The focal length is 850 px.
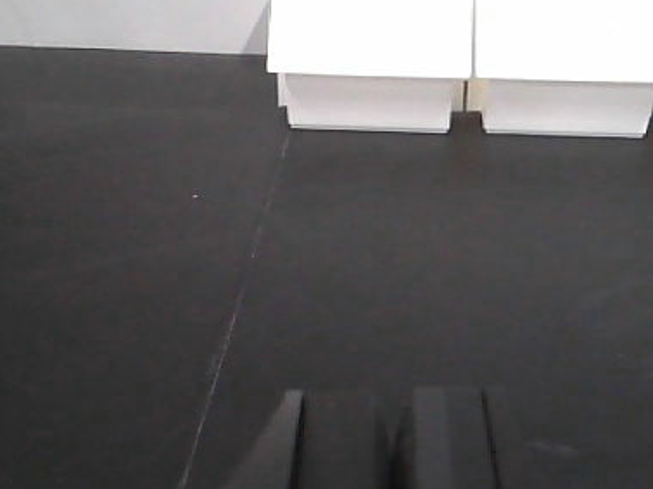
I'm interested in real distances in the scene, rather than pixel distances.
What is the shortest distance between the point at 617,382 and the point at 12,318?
29.7 cm

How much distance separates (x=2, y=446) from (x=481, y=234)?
290 millimetres

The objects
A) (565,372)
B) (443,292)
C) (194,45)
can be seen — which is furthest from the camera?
(194,45)

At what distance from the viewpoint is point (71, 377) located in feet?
1.319

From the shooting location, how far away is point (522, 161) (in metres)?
0.622

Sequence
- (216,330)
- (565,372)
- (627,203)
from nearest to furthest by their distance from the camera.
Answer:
1. (565,372)
2. (216,330)
3. (627,203)

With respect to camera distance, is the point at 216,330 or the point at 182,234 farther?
the point at 182,234

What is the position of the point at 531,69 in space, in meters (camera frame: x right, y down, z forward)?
(0.152, -0.130, 0.628)

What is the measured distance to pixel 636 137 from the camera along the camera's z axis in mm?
660

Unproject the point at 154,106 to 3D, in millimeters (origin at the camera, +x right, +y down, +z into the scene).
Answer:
(-141, -114, 722)

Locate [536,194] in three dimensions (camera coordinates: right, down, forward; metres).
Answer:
(0.142, -0.034, 0.574)

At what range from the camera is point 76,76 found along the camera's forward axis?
78.6 centimetres

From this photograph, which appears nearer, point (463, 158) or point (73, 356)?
point (73, 356)

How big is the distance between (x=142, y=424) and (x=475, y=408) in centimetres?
28.9

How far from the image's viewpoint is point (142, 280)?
47.7cm

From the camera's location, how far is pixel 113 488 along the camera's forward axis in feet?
1.116

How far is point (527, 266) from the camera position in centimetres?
48.7

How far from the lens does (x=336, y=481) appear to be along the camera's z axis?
0.309 ft

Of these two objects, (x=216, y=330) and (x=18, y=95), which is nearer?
(x=216, y=330)

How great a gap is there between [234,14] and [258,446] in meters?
0.786

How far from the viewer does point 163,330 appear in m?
0.435

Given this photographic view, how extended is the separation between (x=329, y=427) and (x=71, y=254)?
1.390 feet

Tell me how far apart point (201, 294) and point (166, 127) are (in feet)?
0.839
